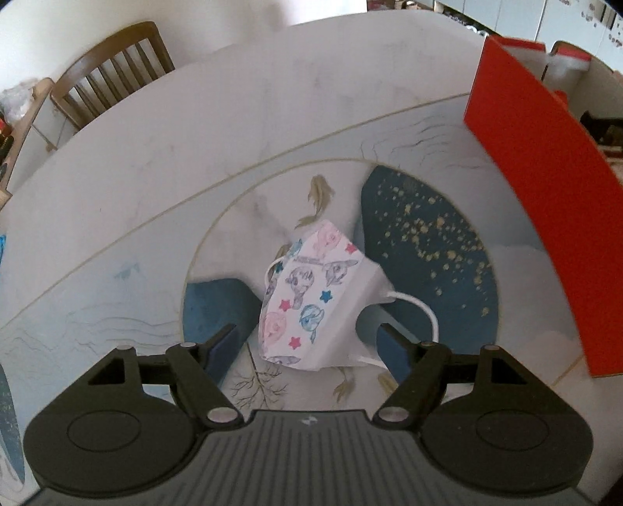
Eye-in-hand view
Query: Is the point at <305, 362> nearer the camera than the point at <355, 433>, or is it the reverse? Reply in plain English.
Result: Of the point at <355, 433> and the point at <305, 362>, the one nearer the lens is the point at <355, 433>.
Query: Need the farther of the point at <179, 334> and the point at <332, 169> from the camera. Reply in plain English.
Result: Looking at the point at <179, 334> and the point at <332, 169>, the one further back is the point at <332, 169>.
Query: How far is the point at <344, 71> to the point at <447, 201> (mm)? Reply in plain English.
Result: Measured point to point, the point at <344, 71> and the point at <447, 201> are 210 millimeters apart.
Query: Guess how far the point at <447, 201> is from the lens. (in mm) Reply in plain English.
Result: In this image, the depth of the point at <447, 201> is roughly 212 millimeters.
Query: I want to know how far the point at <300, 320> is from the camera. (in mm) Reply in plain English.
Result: Relative to the camera, the point at <300, 320> sits at a depth of 190 millimeters.
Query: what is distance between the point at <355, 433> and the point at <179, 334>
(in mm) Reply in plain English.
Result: As the crow flies, the point at <355, 433> to the point at <179, 334> is 186 millimeters.
